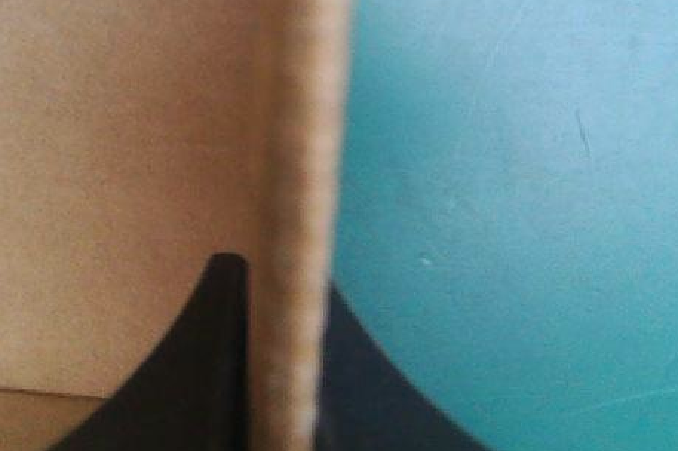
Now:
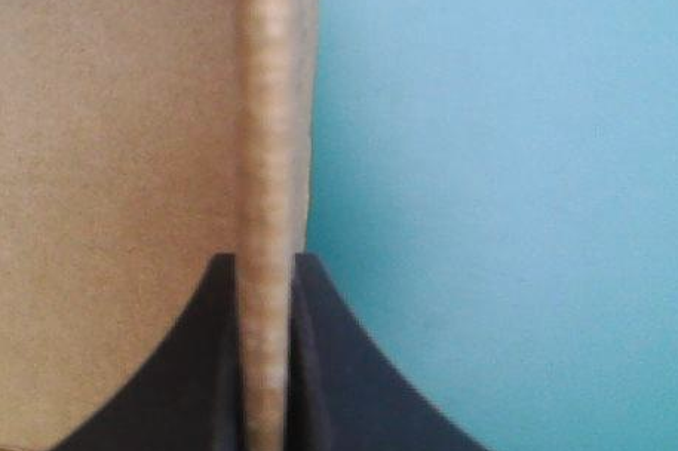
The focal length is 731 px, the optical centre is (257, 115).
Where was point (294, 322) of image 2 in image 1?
on the gripper
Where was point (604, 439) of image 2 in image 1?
out of view
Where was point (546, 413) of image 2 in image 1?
out of view
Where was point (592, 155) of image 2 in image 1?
out of view
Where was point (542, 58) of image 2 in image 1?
out of view
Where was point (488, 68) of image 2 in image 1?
out of view
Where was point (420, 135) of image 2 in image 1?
out of view
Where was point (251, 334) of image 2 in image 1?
moved
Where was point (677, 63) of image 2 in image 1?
out of view
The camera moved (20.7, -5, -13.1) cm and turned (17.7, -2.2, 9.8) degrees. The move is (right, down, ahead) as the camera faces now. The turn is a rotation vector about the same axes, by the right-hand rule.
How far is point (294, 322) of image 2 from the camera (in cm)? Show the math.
Match in image 1: it moves with the camera, so can't triangulate
Estimated depth ≈ 9.6 cm
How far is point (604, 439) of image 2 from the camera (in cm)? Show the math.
Match in image 1: out of view, so can't triangulate
Estimated depth ≈ 27.2 cm
